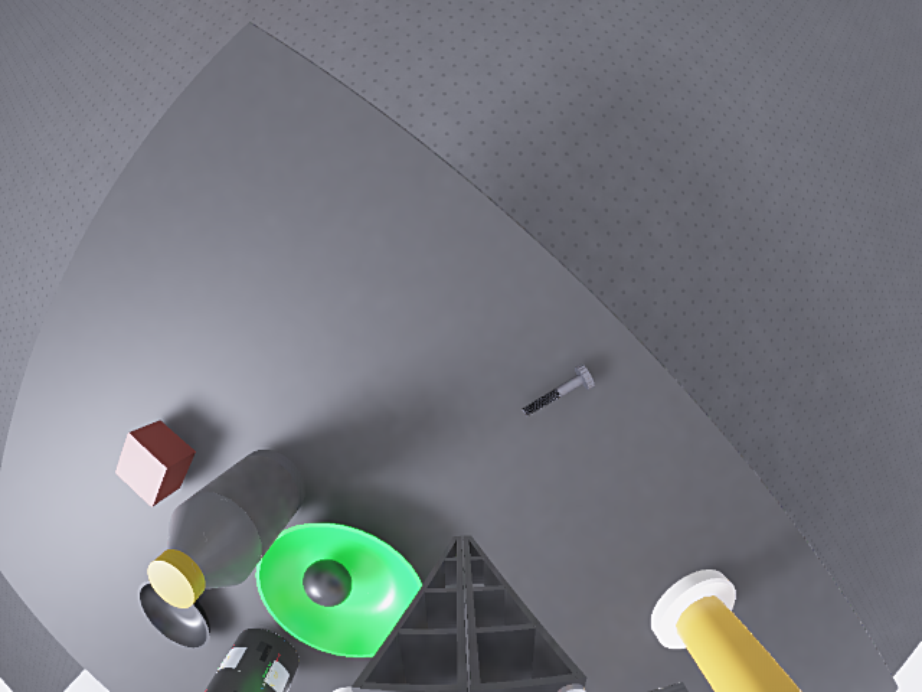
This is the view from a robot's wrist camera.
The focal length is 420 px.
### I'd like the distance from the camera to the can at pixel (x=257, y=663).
Approximately 0.26 metres.

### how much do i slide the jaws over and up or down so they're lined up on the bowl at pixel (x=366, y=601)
The offset is 0.08 metres to the left and 0.17 metres down.

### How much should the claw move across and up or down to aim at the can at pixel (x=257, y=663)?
The offset is 0.18 metres to the left and 0.22 metres down.

